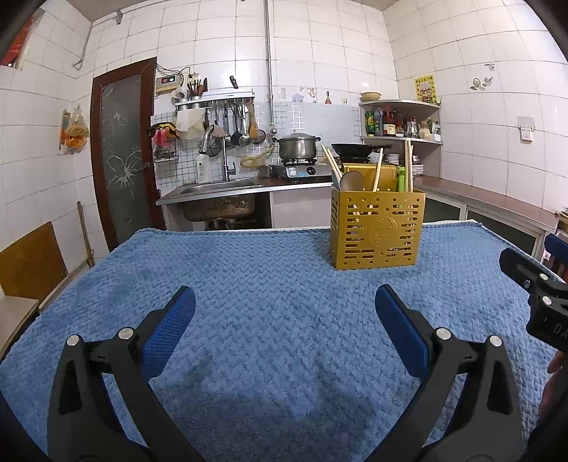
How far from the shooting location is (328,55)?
148.3 cm

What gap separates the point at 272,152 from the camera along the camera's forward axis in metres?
1.633

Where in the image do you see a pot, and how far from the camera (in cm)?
(297, 146), 129.6 cm

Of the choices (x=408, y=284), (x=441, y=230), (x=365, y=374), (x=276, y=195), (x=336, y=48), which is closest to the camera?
(x=365, y=374)

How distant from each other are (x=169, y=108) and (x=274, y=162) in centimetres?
95.9

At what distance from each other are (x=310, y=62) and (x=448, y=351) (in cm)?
203.8

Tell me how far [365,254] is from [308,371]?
0.218 meters

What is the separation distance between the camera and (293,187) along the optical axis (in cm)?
115.4

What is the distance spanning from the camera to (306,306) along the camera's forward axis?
26.6 centimetres

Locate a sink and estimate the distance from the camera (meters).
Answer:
(217, 199), 1.156 meters

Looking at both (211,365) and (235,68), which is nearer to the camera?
(211,365)

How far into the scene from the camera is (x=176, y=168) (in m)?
1.507

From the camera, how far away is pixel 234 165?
1.443 m

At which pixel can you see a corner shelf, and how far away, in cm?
(401,121), 160.6 cm

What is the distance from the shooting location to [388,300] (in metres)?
0.089

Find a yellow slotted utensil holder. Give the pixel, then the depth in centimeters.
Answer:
(378,229), 32.3 centimeters

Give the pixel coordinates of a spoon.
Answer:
[350,180]

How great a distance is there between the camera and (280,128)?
1.602 meters

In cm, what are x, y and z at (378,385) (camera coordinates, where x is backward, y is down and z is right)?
(-14.5, 14.3, 8.6)

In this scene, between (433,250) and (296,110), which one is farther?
(296,110)

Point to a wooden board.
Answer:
(28, 263)

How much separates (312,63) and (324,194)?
3.981 ft

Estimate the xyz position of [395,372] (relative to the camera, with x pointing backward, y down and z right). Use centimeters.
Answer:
(-15.4, 13.9, 10.7)
